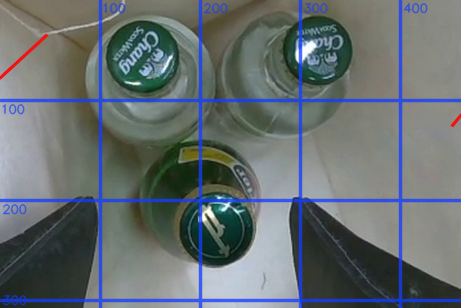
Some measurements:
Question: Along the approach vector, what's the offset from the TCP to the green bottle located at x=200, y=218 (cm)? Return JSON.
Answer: {"value_cm": 0.8}

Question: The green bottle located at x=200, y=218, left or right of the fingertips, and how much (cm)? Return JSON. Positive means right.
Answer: {"right_cm": 0.2}

